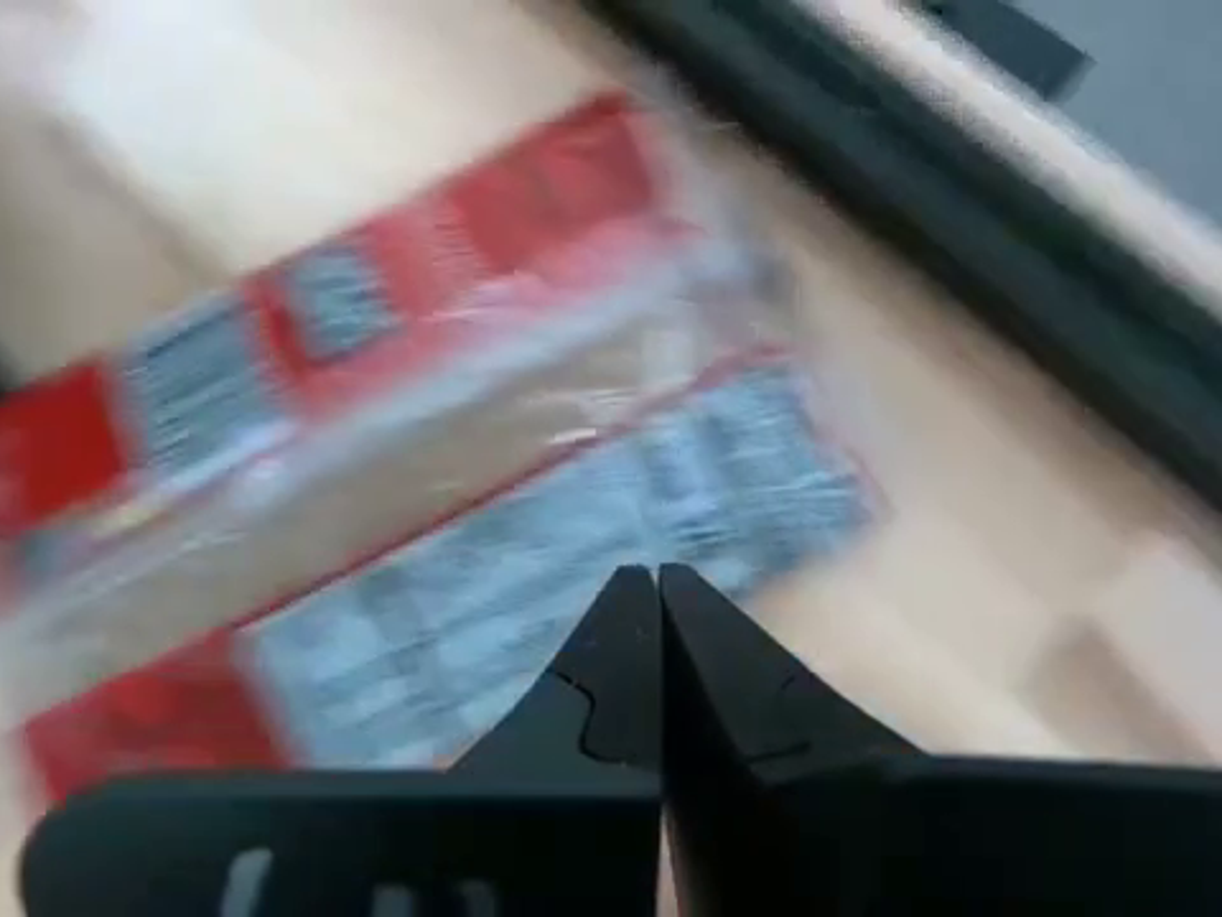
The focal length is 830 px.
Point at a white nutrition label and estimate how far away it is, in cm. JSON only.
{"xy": [393, 663], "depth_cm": 15.0}
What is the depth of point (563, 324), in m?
0.156
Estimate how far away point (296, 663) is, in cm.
15.2
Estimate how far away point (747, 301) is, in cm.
16.0
